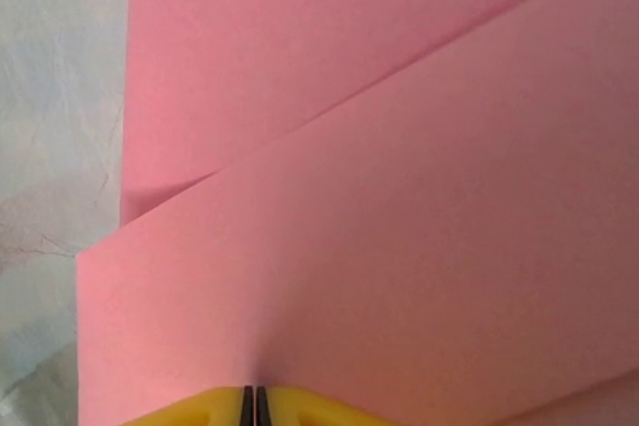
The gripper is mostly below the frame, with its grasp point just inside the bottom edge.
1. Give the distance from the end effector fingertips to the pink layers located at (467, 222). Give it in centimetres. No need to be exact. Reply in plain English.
Straight-line range from the fingertips to the pink layers located at (467, 222): 5 cm.
